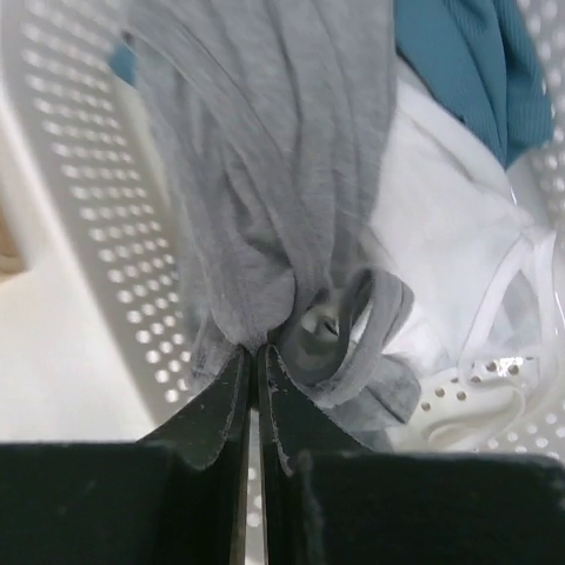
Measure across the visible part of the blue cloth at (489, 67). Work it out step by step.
Physical span ~ 4.5 cm
Edges: (431, 91), (533, 49)
Span in pixels = sqrt((533 - 431)**2 + (91 - 49)**2) = 110 px
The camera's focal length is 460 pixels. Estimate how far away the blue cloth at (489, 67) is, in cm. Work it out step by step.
Distance from the camera = focal length * physical span / span in pixels = 460 * 4.5 / 110 = 18.8 cm
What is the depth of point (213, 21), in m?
0.187
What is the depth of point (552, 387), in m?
0.254
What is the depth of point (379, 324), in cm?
18.4
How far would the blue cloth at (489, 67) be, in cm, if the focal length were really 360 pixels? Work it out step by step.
Distance from the camera = focal length * physical span / span in pixels = 360 * 4.5 / 110 = 14.7 cm
